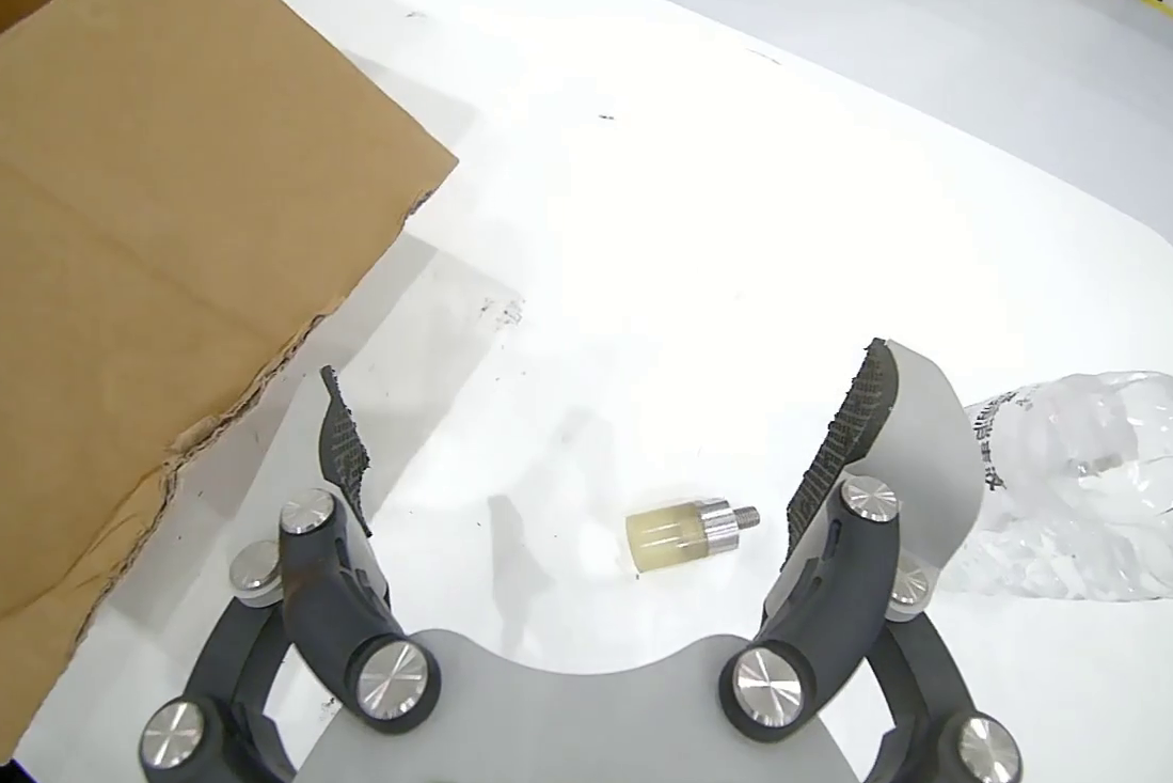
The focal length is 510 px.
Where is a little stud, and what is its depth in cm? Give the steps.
Position in the image: (691, 530)
Edges: (627, 546), (759, 514)
Size in pixels = sqrt((759 - 627)**2 + (546 - 514)**2) = 136 px
Actual size ~ 6.8 cm
Depth = focal length * actual size / size in pixels = 510 * 6.8 / 136 = 25.5 cm
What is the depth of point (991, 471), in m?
0.161
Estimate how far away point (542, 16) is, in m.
0.395
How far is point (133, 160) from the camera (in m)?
0.149
